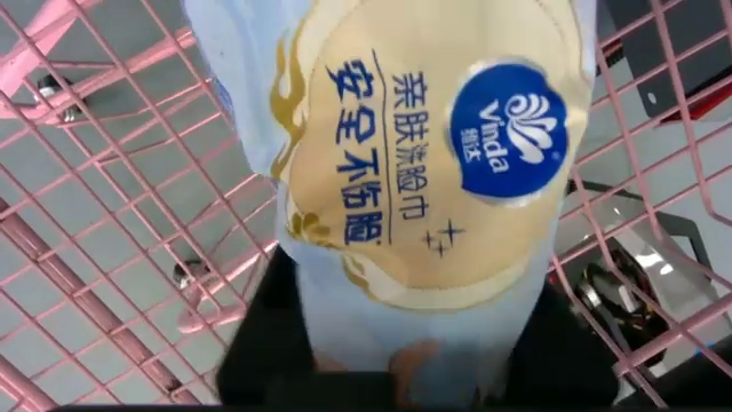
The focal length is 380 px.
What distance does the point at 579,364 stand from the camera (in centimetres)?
7.5

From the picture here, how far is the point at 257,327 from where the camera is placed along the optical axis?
0.257ft

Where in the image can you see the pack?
[423, 172]

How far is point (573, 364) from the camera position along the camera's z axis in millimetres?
75
